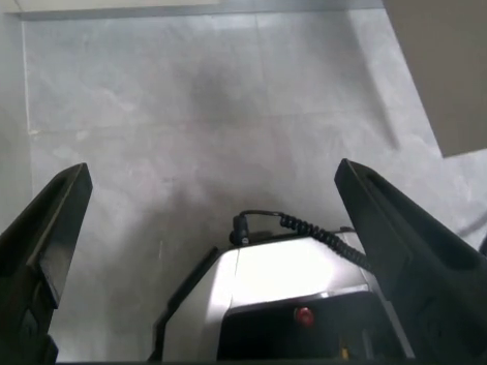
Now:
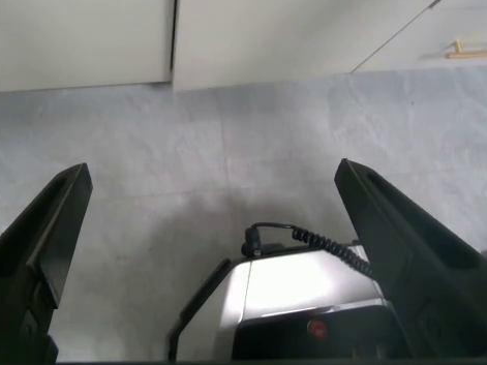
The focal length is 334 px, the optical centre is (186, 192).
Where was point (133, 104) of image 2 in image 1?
[176, 35]
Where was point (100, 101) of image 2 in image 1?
[144, 32]
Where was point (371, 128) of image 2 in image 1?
[401, 63]
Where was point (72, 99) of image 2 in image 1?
[116, 29]
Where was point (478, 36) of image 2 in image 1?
out of view
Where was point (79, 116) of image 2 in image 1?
[123, 45]
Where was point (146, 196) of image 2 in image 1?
[191, 123]
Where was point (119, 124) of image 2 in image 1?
[163, 54]
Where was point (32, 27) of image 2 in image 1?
out of view
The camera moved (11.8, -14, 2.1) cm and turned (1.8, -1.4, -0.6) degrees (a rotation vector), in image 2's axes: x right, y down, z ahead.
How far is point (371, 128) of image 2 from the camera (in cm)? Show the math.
Same point in image 1: (401, 63)
Lens distortion: too large to triangulate
Depth ≈ 79.7 cm
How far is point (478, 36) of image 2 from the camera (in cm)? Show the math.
Same point in image 1: out of view, so can't triangulate
Depth ≈ 56.5 cm
